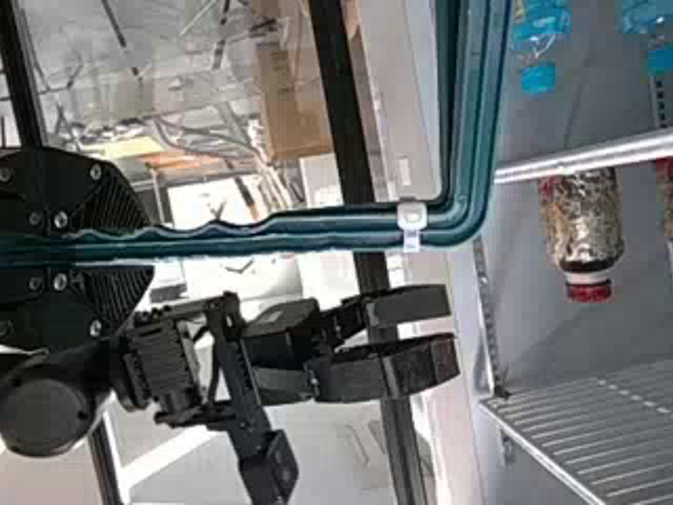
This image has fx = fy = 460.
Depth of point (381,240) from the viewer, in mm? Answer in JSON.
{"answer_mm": 139}
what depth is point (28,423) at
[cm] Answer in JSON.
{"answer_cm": 31}
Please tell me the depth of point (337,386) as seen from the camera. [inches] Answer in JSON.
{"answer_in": 10}
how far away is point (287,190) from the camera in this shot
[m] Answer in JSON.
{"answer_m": 1.30}
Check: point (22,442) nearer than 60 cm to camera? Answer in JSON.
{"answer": true}
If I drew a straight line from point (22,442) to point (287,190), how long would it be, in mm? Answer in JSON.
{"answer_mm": 1047}
